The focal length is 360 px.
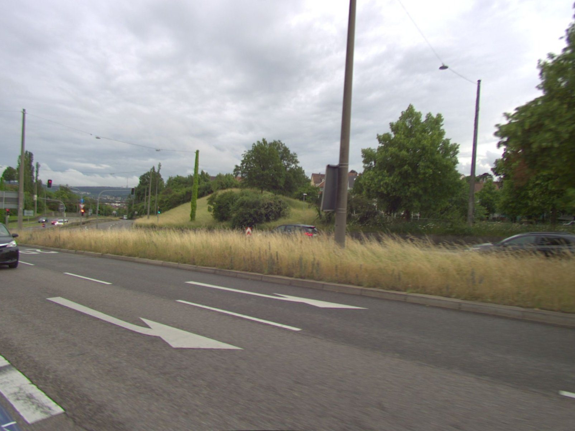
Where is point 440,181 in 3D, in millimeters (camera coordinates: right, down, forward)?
(12632, -2752, 30742)

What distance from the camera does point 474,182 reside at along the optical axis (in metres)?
29.1

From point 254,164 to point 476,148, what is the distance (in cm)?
4683

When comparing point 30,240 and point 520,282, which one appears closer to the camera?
point 520,282

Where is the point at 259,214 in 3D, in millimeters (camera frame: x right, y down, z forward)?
(-3254, -145, 41457)

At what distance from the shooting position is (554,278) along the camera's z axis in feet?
23.7

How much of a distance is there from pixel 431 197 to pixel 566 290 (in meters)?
24.2

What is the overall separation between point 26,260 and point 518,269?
1626cm

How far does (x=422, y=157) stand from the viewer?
95.6ft

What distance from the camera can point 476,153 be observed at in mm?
29147

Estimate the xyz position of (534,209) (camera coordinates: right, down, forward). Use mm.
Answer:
(17305, -441, 26389)

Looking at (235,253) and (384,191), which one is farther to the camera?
(384,191)

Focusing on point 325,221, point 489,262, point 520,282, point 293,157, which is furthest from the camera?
point 293,157

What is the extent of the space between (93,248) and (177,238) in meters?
5.98

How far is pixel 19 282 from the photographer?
8.45m

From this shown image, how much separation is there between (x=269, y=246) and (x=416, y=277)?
4.95 metres

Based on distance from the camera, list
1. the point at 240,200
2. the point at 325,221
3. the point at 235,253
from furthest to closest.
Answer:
1. the point at 240,200
2. the point at 325,221
3. the point at 235,253

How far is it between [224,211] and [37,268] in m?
34.5

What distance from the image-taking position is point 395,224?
102 ft

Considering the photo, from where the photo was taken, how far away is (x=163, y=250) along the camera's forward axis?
1398 centimetres

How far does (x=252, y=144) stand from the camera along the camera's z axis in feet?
207

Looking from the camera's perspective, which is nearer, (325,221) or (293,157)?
(325,221)

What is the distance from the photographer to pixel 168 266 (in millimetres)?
12633
